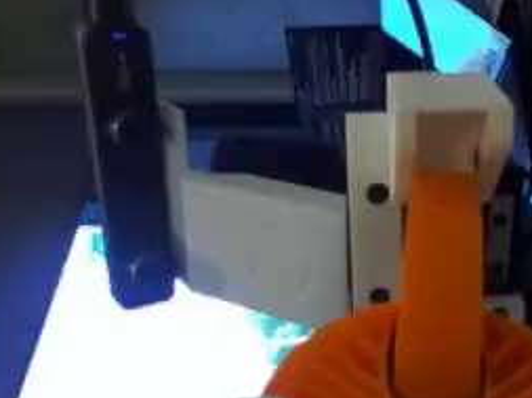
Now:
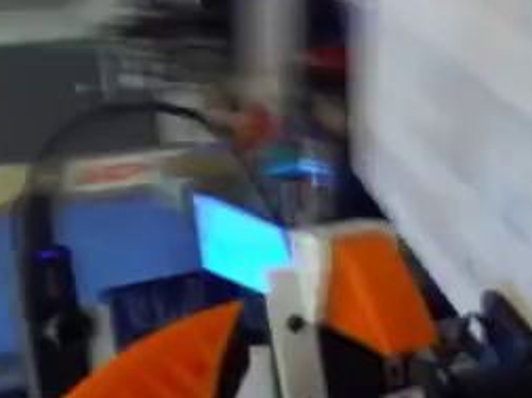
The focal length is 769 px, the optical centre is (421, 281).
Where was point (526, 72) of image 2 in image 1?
out of view
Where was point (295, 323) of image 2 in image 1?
[377, 194]
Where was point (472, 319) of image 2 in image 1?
out of view
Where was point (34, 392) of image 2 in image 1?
[96, 189]
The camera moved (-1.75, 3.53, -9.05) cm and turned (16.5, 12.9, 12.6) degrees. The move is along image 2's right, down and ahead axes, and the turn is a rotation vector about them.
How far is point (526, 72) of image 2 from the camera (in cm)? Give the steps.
Match in image 1: out of view, so can't triangulate
Depth by eye ~ 49.6 cm
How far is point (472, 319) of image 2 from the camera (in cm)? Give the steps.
Match in image 1: out of view, so can't triangulate
Depth by eye ~ 63.0 cm
